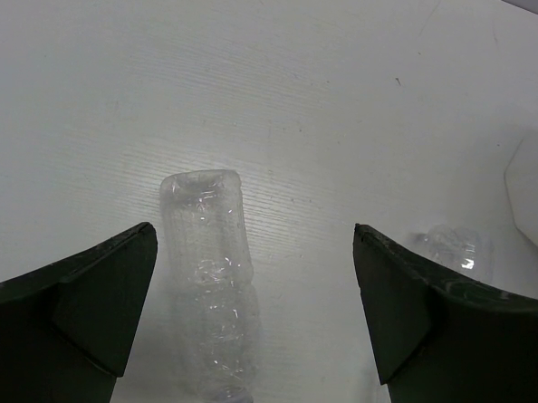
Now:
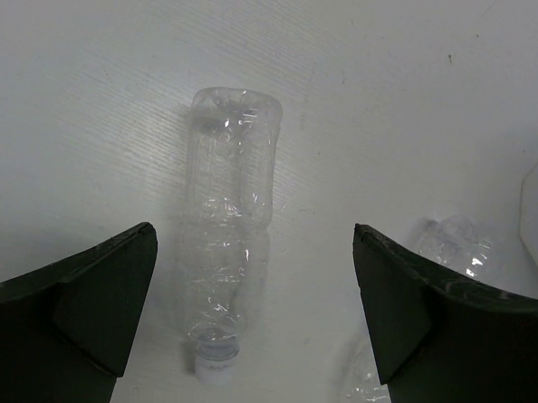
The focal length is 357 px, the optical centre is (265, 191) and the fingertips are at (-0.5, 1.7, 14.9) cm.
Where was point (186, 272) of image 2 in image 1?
[186, 340]
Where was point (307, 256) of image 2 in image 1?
[302, 298]
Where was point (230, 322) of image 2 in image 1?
[234, 378]
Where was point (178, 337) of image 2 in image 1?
[195, 401]
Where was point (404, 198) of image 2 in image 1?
[386, 220]
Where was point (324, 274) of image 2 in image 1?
[324, 311]
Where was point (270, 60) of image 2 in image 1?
[227, 131]
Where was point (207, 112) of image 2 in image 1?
[178, 192]
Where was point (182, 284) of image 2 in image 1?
[186, 351]
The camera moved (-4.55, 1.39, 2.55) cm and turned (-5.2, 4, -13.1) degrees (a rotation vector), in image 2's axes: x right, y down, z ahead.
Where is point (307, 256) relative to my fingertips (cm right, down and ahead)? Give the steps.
Match in image 1: (302, 298)
Lens distortion: small
With the camera's turn undone = (302, 298) rotated by (5.2, -4, 13.1) degrees = (256, 266)
Shift in x = 256 − 307 = -51 px
Pixels from centre = 256 − 265 = -9 px
Depth = (focal length × move right − pixels from centre × move ahead) / shift = (357 × (-4.55) − (-9) × 2.55) / (-51) = (-1624.35 − (-22.95)) / (-51) = -1601.4 / (-51) = 31.4 cm
Right of the camera = (x − centre x) × depth / focal length = (307 − 265) × 31.4 / 357 = 3.7 cm
Down from the camera = (y − centre y) × depth / focal length = (256 − 191) × 31.4 / 357 = 5.7 cm
From the fingertips = (right, down, depth) − fingertips = (3.7, 5.7, 31.4) − (-0.5, 1.7, 14.9) = (4.2, 4.0, 16.5) cm
Would closing now pinch that exact spot? no
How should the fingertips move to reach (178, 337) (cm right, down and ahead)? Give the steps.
Match in image 1: (195, 401)
Lens distortion: small
With the camera's turn undone = (195, 401) rotated by (5.2, -4, 13.1) degrees = (131, 340)
Shift in x = 131 − 178 = -47 px
Pixels from centre = 131 − 265 = -134 px
Depth = (focal length × move right − pixels from centre × move ahead) / shift = (357 × (-4.55) − (-134) × 2.55) / (-47) = (-1624.35 − (-341.7)) / (-47) = -1282.65 / (-47) = 27.3 cm
Right of the camera = (x − centre x) × depth / focal length = (178 − 265) × 27.3 / 357 = -6.7 cm
Down from the camera = (y − centre y) × depth / focal length = (337 − 191) × 27.3 / 357 = 11.2 cm
From the fingertips = (right, down, depth) − fingertips = (-6.7, 11.2, 27.3) − (-0.5, 1.7, 14.9) = (-6.2, 9.5, 12.4) cm
Would closing now pinch that exact spot? no
